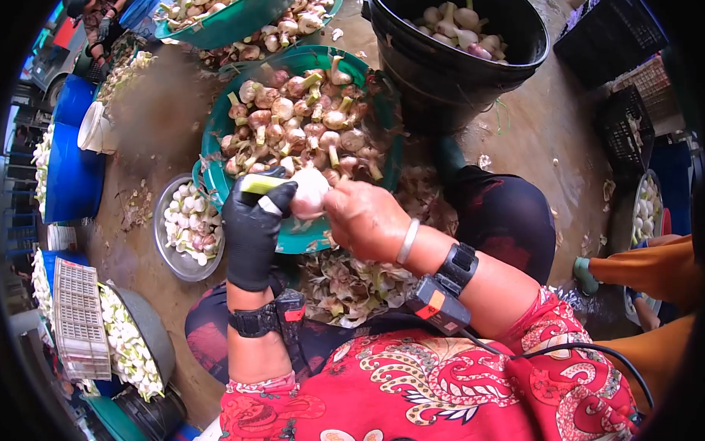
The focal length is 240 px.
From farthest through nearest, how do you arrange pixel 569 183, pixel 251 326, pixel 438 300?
pixel 569 183
pixel 251 326
pixel 438 300

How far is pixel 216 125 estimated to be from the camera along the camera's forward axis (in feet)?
1.846

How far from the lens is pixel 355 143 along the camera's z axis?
553 mm

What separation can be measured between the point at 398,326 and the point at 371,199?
19.8cm

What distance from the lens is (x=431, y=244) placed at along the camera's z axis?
0.235 m

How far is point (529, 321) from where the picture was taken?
0.180 m

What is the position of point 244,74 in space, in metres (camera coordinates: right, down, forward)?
(-0.312, -0.415, 0.528)

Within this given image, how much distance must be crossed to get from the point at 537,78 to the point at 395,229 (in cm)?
95.0

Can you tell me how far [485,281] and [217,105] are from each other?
0.733 metres

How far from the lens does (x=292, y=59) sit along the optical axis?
0.524 meters

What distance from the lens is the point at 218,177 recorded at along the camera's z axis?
574 millimetres

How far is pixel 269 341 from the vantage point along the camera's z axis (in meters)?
0.250

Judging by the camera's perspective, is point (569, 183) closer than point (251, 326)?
No

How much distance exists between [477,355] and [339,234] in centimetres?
20.2

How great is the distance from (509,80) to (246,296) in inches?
19.45

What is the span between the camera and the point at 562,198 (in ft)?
1.965

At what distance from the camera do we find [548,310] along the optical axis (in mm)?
174

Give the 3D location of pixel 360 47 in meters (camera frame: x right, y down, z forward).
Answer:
(0.030, -0.602, 0.660)

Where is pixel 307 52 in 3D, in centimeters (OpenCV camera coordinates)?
(-12.3, -45.7, 51.4)

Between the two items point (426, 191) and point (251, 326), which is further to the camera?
point (426, 191)

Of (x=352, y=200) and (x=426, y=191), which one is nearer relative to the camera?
(x=352, y=200)

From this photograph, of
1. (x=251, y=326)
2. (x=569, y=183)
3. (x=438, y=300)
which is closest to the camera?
(x=438, y=300)

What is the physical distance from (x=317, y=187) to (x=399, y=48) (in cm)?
26.3
